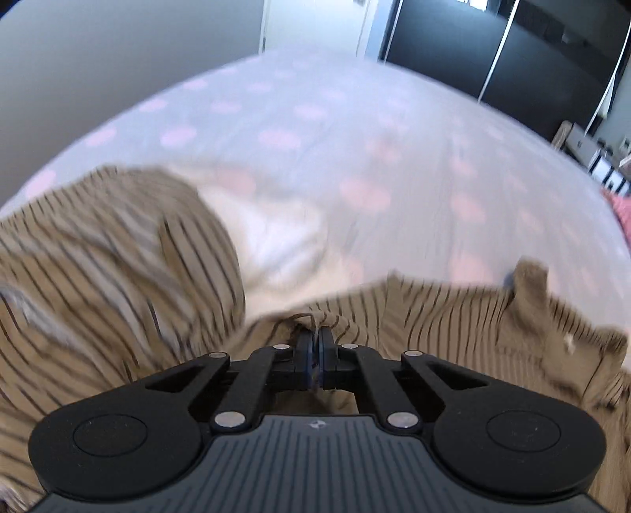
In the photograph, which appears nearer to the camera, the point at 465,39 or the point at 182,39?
the point at 182,39

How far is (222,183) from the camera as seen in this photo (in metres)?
0.353

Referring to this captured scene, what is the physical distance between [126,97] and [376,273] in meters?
1.529

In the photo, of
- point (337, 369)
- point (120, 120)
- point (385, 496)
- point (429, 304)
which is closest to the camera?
point (385, 496)

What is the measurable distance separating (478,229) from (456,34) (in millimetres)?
2069

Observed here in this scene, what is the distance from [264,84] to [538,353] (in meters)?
0.759

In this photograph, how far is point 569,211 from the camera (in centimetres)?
56.8

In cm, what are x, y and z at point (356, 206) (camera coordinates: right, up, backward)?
(4.6, 7.0, -36.9)

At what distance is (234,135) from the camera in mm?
434

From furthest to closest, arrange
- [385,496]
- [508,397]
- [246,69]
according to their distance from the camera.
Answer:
[246,69] > [508,397] > [385,496]

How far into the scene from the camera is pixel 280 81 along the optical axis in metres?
0.642

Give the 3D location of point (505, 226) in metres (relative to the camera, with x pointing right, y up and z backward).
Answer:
(0.314, 0.061, -0.426)

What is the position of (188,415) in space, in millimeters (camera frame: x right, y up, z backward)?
(-32, -37, -60)

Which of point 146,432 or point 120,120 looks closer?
point 146,432

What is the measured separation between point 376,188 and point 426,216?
80mm

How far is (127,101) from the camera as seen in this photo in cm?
109.0

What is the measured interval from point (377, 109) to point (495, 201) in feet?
1.139

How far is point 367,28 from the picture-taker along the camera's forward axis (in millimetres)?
1675

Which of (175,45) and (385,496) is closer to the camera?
(385,496)

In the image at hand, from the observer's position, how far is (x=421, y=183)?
44.2 centimetres

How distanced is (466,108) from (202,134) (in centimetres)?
91.0

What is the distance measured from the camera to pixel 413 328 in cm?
26.4

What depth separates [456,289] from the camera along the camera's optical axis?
0.956 ft
